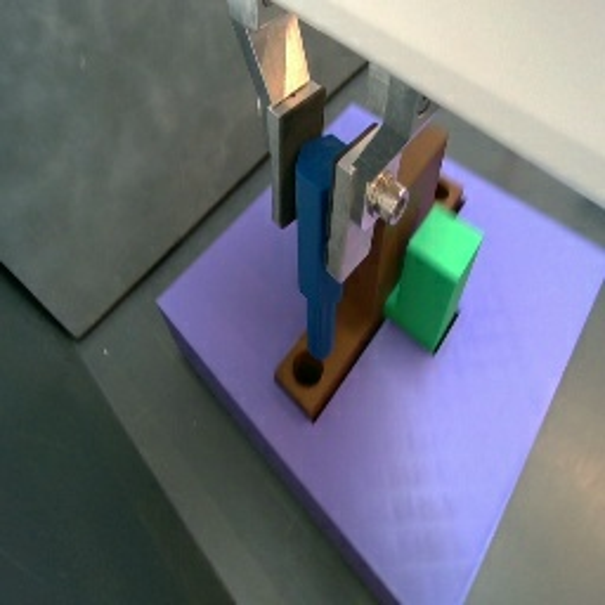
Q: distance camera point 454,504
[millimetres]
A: 192 millimetres.
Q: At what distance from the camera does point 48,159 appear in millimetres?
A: 304 millimetres.
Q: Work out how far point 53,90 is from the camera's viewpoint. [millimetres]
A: 305 millimetres.
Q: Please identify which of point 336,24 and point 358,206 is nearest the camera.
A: Point 336,24.
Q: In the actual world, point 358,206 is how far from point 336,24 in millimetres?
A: 42 millimetres.
